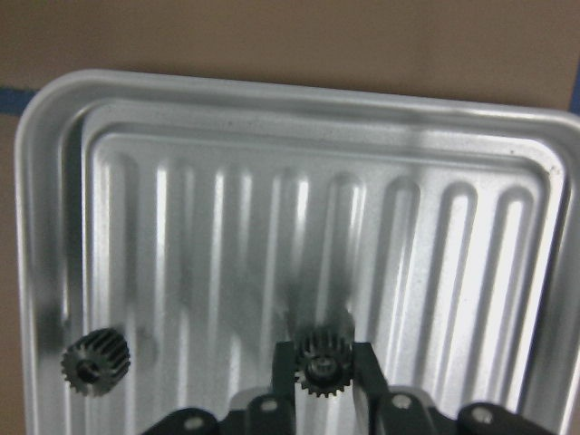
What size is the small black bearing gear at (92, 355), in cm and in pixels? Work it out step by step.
Physical span ≈ 2.0 cm
Opposite edges: (80, 339), (115, 385)
Apparent span = √((115 − 80)² + (385 − 339)²) = 58 px
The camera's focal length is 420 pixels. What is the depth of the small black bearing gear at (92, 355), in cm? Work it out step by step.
Distance from the camera = focal length × physical span ÷ apparent span = 420 × 2.0 ÷ 58 = 14.5 cm
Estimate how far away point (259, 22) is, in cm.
13.9
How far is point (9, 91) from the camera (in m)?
0.144
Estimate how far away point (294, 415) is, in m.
0.108
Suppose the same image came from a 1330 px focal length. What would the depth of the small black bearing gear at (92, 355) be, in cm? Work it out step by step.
Distance from the camera = focal length × physical span ÷ apparent span = 1330 × 2.0 ÷ 58 = 45.9 cm
